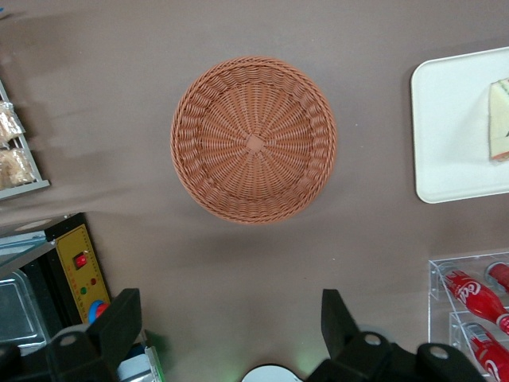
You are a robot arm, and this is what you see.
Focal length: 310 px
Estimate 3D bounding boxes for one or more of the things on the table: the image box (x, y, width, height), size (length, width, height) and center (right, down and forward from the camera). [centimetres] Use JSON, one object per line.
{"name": "round wicker basket", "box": [171, 57, 165, 167], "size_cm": [28.2, 28.2, 5.4], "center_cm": [-0.3, -8.7, 56.9]}

